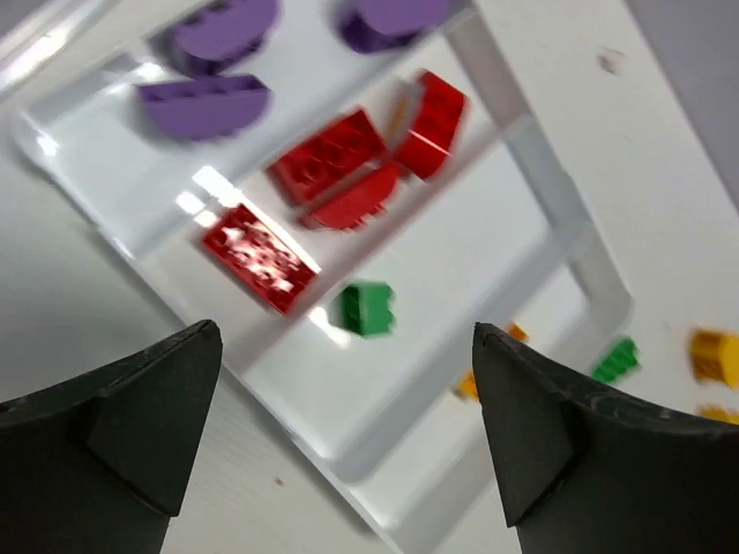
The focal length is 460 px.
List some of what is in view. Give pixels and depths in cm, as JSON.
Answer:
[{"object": "green brick", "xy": [367, 309], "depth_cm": 27.3}]

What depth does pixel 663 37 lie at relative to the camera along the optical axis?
40.3 cm

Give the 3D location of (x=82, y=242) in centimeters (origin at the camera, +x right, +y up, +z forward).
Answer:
(-14.8, 2.0, 23.9)

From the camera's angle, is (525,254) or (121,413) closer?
(121,413)

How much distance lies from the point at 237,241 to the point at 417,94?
14.5 cm

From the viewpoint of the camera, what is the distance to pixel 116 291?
247 mm

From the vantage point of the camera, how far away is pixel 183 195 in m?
0.256

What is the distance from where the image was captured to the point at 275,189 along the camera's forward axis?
27.7 centimetres

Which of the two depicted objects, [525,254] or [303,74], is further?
[525,254]

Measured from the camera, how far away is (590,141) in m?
0.391

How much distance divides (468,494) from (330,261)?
0.639 feet

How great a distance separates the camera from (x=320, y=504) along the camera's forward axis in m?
0.307

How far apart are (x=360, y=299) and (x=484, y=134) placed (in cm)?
16.5

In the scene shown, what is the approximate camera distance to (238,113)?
233 mm

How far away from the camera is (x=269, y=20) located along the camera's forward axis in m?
0.237

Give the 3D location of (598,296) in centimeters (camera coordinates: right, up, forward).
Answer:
(20.5, -1.3, 38.8)

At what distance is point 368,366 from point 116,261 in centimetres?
16.9

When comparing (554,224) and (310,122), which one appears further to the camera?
(554,224)
